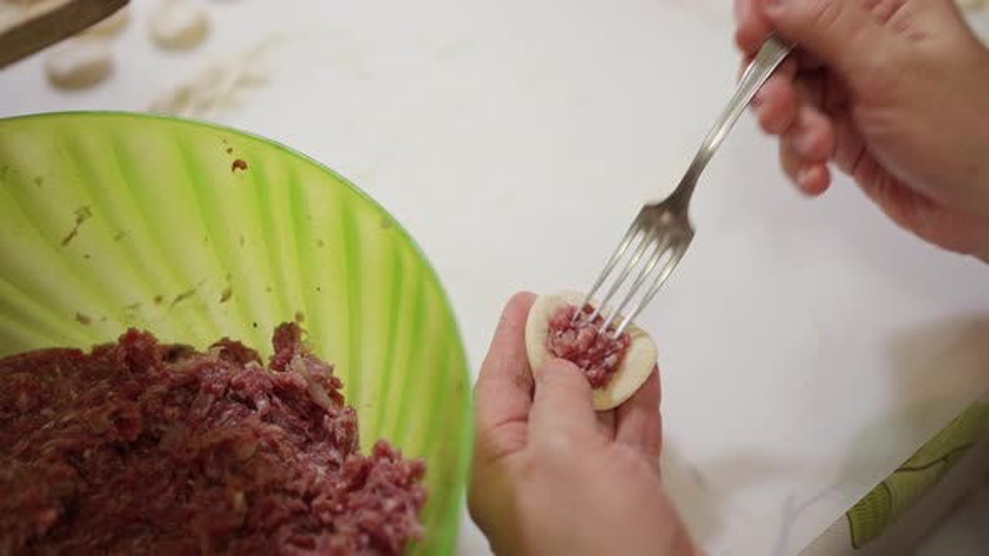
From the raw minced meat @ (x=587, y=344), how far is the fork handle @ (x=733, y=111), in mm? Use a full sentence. distance from the raw minced meat @ (x=587, y=344) to the fork handle @ (x=733, y=111) is roughly 120 mm
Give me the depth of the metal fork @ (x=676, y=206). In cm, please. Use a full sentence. From the viewpoint of this photo, the metal fork @ (x=676, y=206) is 51.6 cm away.
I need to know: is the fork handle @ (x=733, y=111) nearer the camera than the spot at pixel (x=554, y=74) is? Yes.
